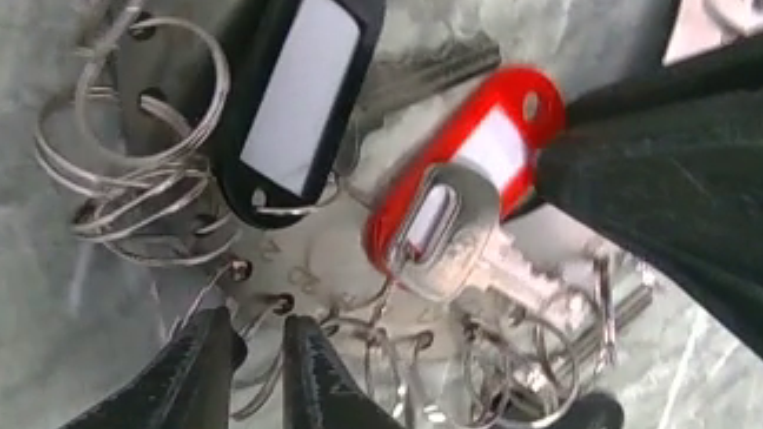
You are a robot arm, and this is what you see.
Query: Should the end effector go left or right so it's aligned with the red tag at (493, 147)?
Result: right
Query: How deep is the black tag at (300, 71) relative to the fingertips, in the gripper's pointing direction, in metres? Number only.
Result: 0.026
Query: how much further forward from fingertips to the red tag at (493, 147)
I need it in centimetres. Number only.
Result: 3.8
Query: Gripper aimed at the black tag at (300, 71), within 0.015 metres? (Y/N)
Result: N
